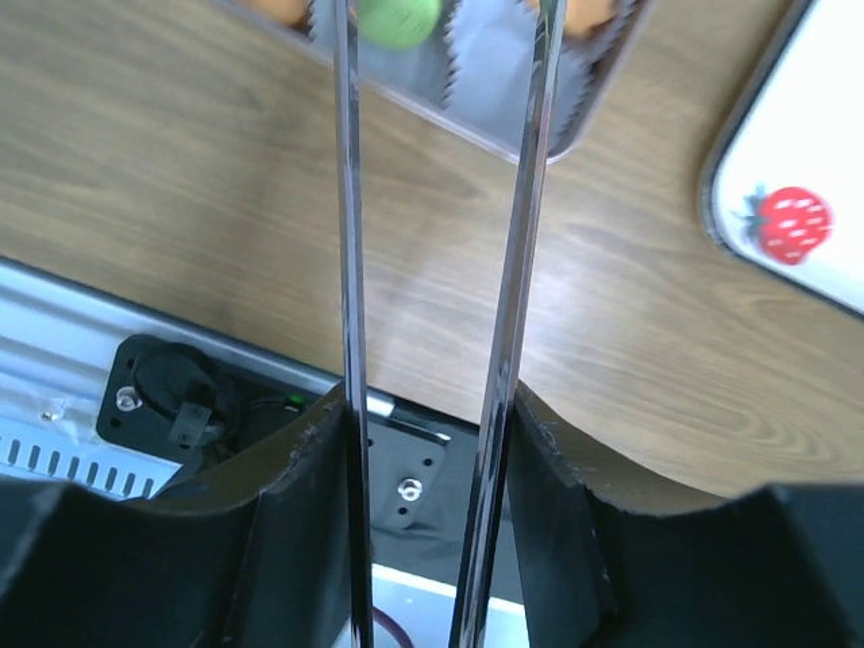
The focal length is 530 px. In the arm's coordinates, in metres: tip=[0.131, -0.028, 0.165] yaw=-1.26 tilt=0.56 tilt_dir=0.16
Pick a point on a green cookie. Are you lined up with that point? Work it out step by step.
Green cookie: at (392, 23)
Going straight down, the gripper lands at: (408, 269)
Gap right in the image: about -0.005 m
Gap up in the image: about 0.120 m
Image right, in the arm's axes = (cos(yaw), sin(yaw)) = (cos(-1.26), sin(-1.26)) = (0.306, -0.952)
Image up, in the arm's axes = (-sin(yaw), cos(yaw)) = (0.952, 0.306)
Move = gap right * image right + gap up * image up = -0.005 * (0.306, -0.952) + 0.120 * (0.952, 0.306) = (0.113, 0.041) m
Target = tip + move = (0.131, -0.028) + (0.113, 0.041) = (0.244, 0.013) m
Distance to move = sqrt(0.113^2 + 0.041^2) = 0.120 m
Lined up (within 0.02 m)? 0.120 >= 0.02, so no
